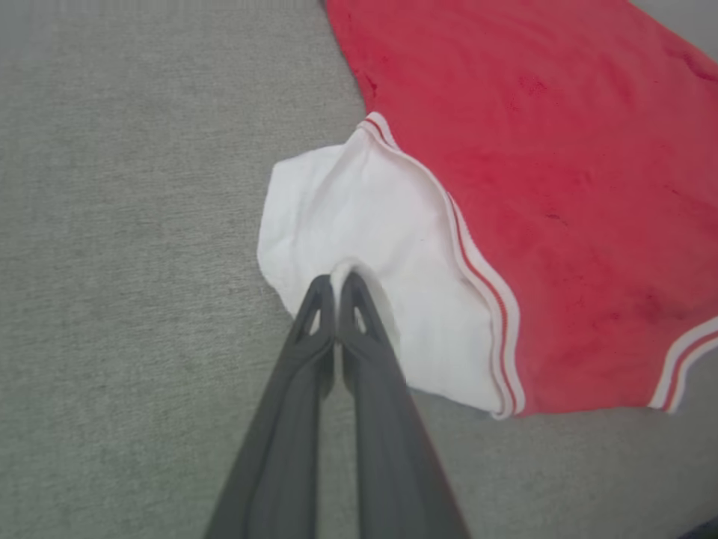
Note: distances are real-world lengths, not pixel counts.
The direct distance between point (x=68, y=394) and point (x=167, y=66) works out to 18.5cm.
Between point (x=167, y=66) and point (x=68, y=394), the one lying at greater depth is point (x=167, y=66).
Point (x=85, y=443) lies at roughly 13.3cm from the camera.
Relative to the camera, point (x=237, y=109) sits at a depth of 20.2cm.
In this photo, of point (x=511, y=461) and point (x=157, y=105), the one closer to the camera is point (x=511, y=461).
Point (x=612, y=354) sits 17.9cm from the camera.
